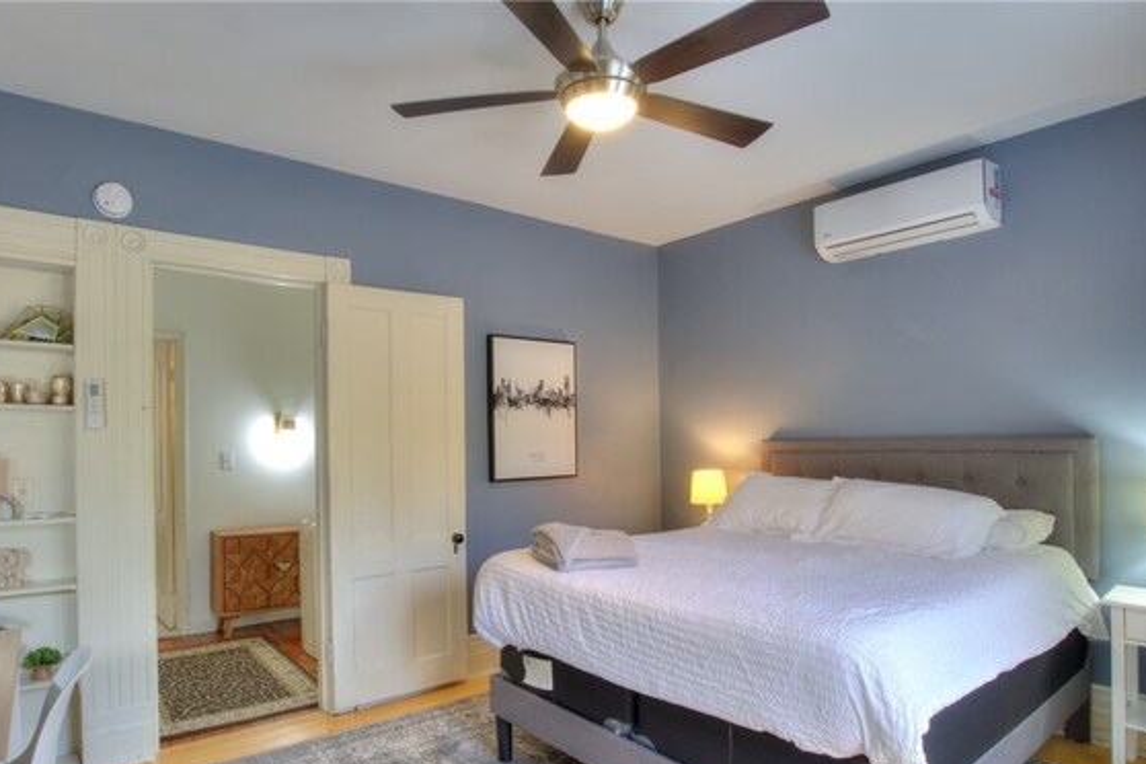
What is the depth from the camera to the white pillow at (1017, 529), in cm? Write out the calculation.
Opposite edges: (991, 529), (1054, 529)
Real size across the view ≈ 26.1 cm
Apparent size = 1054 − 991 = 63 px
Focal length ≈ 680 px
Depth = focal length × real size ÷ apparent size = 680 × 26.1 ÷ 63 = 281.7 cm
